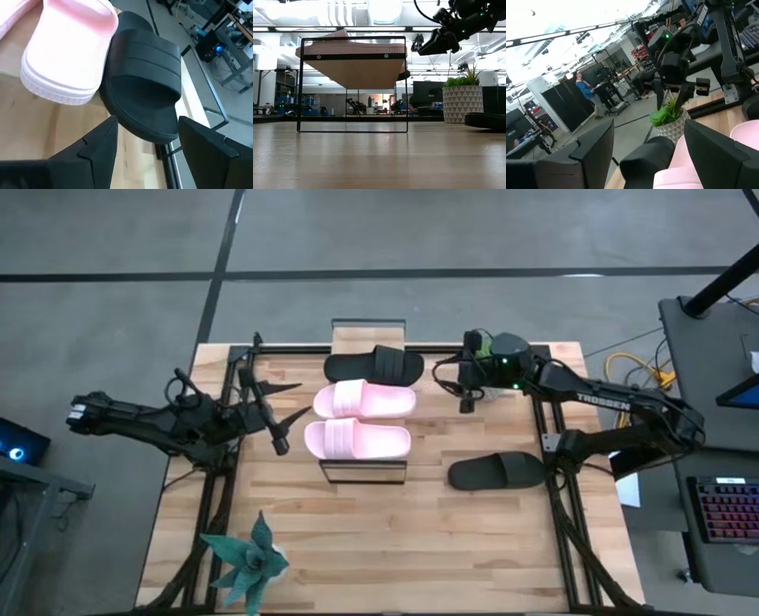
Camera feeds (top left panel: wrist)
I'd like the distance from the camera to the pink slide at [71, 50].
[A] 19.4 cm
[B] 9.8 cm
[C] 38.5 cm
A

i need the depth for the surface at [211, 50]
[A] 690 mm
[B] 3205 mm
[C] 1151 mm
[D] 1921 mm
B

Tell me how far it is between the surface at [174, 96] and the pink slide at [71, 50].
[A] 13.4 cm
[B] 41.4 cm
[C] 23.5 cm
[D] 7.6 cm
A

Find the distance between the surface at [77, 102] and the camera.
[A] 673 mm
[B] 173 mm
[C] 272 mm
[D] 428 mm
B

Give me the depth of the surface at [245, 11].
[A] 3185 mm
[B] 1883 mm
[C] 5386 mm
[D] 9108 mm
A

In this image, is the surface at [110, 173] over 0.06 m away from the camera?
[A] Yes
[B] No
A

